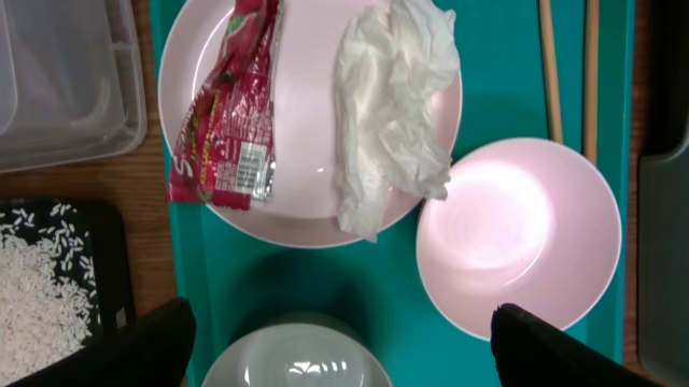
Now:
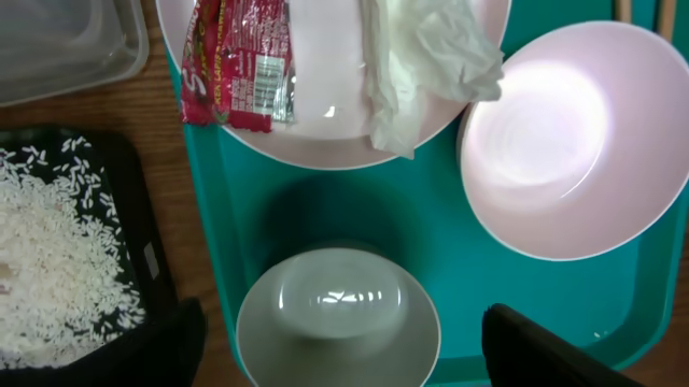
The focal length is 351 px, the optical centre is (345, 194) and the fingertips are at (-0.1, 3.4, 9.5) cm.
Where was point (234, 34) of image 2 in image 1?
[223, 124]
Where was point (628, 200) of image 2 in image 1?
[568, 287]
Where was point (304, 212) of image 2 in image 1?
[275, 285]
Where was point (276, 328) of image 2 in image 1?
out of view
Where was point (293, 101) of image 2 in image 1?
[271, 183]
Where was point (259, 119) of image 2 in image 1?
[240, 198]
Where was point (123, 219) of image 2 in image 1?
[99, 284]
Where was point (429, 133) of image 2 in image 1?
[390, 220]
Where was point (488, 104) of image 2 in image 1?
[438, 201]
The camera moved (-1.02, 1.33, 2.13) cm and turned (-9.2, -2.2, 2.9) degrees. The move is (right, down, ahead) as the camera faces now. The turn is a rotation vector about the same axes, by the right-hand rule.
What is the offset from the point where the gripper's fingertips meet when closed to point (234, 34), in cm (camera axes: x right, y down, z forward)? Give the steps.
In image 1: (223, 124)
Lens distortion: small
Without the rotation = (223, 124) rotated by (9.2, 2.2, -2.9) degrees = (228, 71)
Shift in y = 71 - 34 = 37 px
Pixels from centre = 71 - 194 = -123 px
Depth = (focal length * move down - pixels from centre * move ahead) / shift = (351 * 1.33 - (-123) * 2.13) / 37 = (466.83 - (-261.99)) / 37 = 728.82 / 37 = 19.7 cm
Right of the camera = (x - centre x) * depth / focal length = (234 - 345) * 19.7 / 351 = -6.2 cm
Down from the camera = (y - centre y) * depth / focal length = (34 - 194) * 19.7 / 351 = -9.0 cm
Offset = (right, down, depth) - fingertips = (-6.2, -9.0, 19.7) - (-0.1, 3.4, 9.5) = (-6.1, -12.4, 10.2) cm
Between the fingers? no
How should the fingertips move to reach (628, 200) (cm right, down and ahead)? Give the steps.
In image 1: (568, 287)
Lens distortion: small
Without the rotation = (568, 287) rotated by (9.2, 2.2, -2.9) degrees = (584, 219)
Shift in x = 584 - 628 = -44 px
Pixels from centre = 584 - 345 = 239 px
Depth = (focal length * move right - pixels from centre * move ahead) / shift = (351 * (-1.02) - 239 * 2.13) / (-44) = (-358.02 - 509.07) / (-44) = -867.09 / (-44) = 19.7 cm
Right of the camera ≈ 16.1 cm
Down from the camera ≈ 0.3 cm
Offset = (right, down, depth) - fingertips = (16.1, 0.3, 19.7) - (-0.1, 3.4, 9.5) = (16.2, -3.1, 10.2) cm
Between the fingers? no
